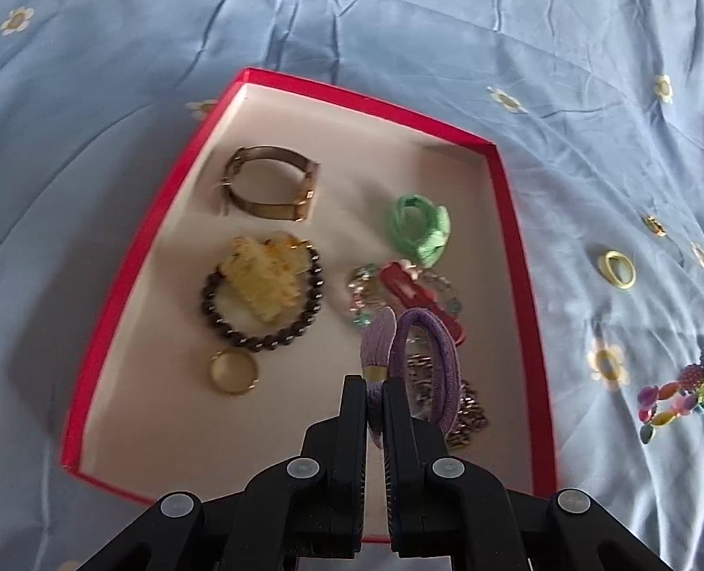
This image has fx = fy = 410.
ok so the spot at (266,112) and the spot at (448,488), which one is further away from the camera in this shot
spot at (266,112)
Checking: how far is the spot at (347,3) from my camera right now (mm)?
376
which is deeper the spot at (292,479) or the spot at (258,461)
spot at (258,461)
The spot at (125,425) vs the spot at (597,450), which is nearer the lens?
spot at (125,425)
Now find how far the spot at (597,450) is from the spot at (347,3). I need it in mm.
475
